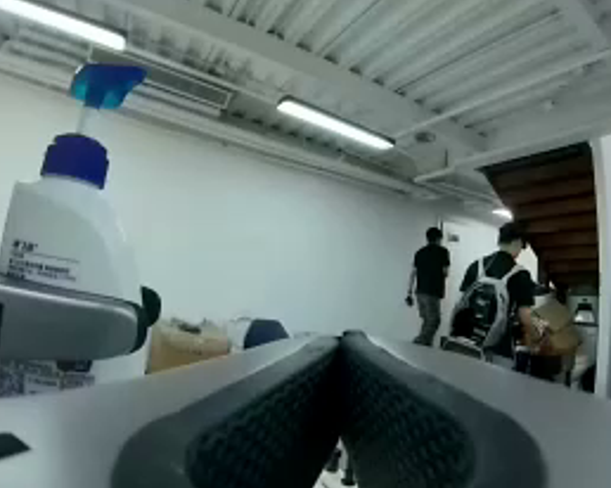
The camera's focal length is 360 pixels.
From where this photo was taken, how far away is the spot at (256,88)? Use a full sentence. The spot at (256,88) appears at a camera distance of 10.0 ft.
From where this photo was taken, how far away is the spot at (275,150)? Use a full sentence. The spot at (275,150) appears at a camera distance of 12.0 ft.
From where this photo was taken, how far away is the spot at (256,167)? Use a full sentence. The spot at (256,167) appears at a camera distance of 13.0 ft.
